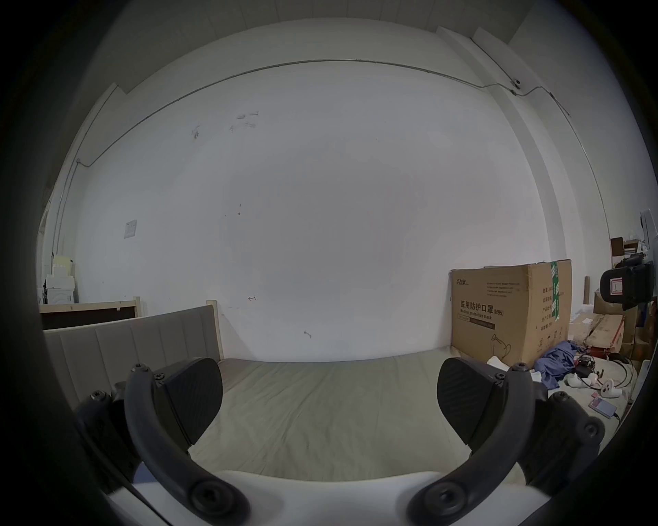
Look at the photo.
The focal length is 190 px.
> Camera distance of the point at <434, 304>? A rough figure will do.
roughly 1094mm
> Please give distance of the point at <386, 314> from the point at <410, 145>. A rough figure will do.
roughly 1206mm
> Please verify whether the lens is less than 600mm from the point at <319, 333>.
no
